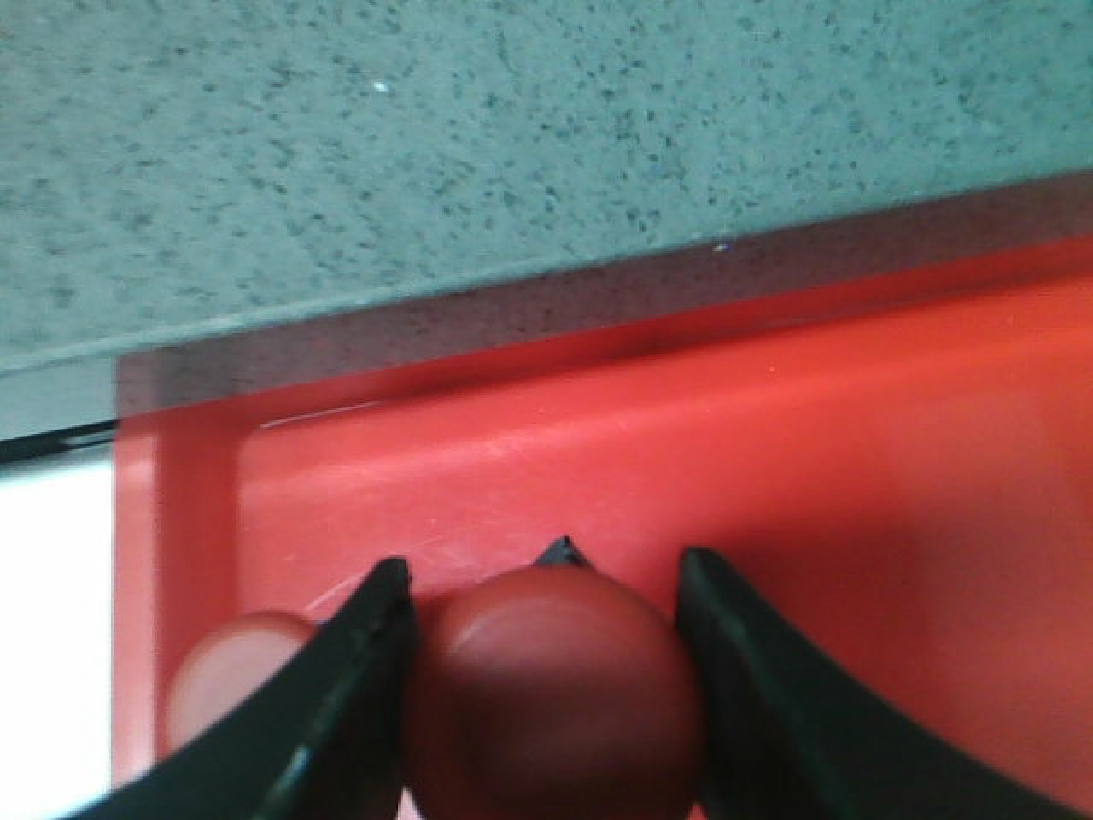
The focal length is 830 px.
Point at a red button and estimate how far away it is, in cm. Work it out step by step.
Location: (555, 692)
Opposite edges: (410, 691), (695, 691)
Size in pixels = 695 - 410 = 285 px
Real size ~ 3.2 cm
Depth = focal length * real size / size in pixels = 830 * 3.2 / 285 = 9.3 cm
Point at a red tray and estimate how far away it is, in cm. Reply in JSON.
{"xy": [820, 463], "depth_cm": 24.5}
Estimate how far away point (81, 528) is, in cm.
26.4
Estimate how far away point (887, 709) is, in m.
0.076
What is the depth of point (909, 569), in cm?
23.3
